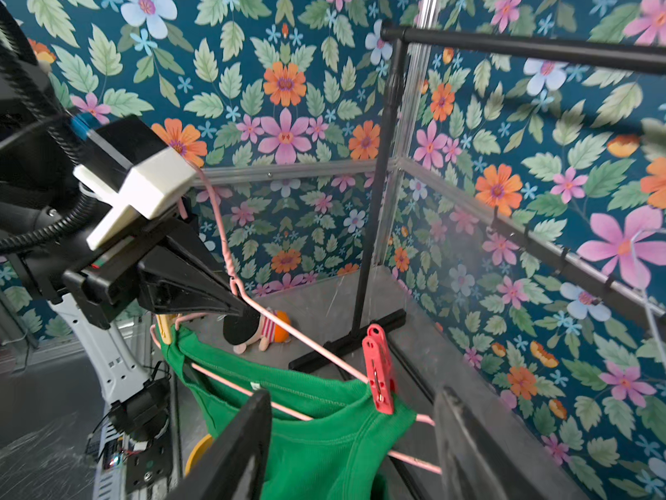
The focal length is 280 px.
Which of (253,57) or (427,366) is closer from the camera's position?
(253,57)

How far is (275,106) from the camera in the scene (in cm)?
69.2

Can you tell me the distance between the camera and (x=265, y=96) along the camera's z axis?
672mm

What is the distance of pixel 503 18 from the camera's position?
551 mm

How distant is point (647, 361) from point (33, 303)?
1.284m

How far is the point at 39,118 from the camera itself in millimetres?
179

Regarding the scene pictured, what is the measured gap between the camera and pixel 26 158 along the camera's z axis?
0.642 ft

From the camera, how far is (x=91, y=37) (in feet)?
1.668

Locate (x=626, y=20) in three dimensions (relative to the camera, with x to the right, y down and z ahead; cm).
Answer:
(44.7, -32.6, 39.6)

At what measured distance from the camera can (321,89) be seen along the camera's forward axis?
71.4 cm

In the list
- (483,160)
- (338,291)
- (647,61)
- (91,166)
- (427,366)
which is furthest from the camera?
(338,291)

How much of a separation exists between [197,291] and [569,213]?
647mm

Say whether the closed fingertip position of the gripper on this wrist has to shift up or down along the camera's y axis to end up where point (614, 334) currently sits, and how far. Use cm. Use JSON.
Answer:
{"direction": "down", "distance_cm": 9.9}

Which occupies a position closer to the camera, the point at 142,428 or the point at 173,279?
the point at 173,279

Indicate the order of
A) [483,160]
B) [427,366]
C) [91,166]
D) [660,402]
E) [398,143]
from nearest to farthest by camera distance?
[91,166], [660,402], [483,160], [427,366], [398,143]

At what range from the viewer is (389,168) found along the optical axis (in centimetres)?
91.9

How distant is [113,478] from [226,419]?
1.542 feet

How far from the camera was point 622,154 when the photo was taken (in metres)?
0.438

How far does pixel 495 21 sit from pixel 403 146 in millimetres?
365

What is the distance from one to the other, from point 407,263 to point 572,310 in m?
0.496

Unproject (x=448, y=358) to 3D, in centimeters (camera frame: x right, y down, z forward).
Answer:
(34.7, 30.1, 82.7)

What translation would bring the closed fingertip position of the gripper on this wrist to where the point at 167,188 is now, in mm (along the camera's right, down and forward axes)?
(-102, -83, 73)

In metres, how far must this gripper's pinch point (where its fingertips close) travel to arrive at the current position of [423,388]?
0.742

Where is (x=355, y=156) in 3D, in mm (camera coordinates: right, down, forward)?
(73, -271, 863)

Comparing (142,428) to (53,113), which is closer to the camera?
(53,113)

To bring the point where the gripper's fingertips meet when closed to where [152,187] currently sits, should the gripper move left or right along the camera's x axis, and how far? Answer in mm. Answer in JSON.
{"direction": "left", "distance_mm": 109}

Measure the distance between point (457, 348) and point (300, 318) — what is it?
0.493 metres
